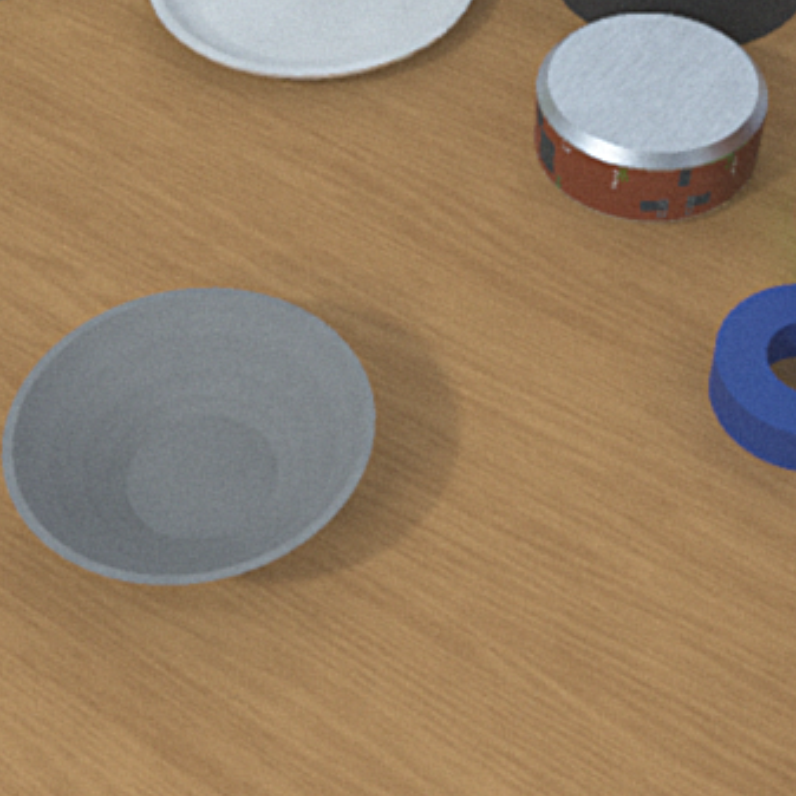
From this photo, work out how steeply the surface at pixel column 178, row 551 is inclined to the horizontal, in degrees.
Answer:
41
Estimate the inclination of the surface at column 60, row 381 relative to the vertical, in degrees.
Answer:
45
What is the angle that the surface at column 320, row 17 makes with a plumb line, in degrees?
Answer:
90
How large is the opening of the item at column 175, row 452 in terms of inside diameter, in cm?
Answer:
10.7
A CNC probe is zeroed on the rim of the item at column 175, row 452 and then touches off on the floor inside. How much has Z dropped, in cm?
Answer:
2.7
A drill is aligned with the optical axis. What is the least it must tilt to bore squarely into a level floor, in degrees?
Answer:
38
